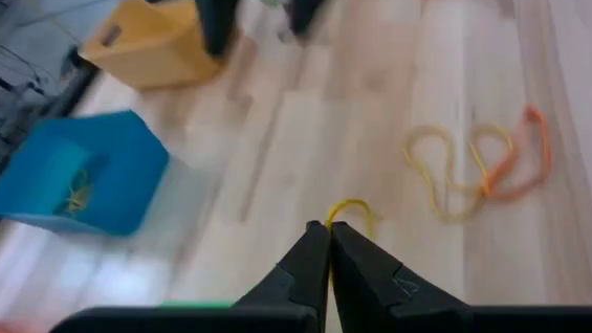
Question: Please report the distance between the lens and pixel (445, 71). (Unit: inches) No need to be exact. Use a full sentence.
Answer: Pixel (445, 71) is at a depth of 12 in.

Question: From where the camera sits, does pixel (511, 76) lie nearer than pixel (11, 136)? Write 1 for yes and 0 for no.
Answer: 1

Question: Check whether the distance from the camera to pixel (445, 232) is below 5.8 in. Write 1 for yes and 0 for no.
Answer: 0

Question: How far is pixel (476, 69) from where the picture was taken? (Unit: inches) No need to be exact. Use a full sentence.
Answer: Pixel (476, 69) appears at a camera distance of 12 in.

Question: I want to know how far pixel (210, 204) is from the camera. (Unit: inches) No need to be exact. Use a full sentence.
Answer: The distance between the lens and pixel (210, 204) is 13 in.

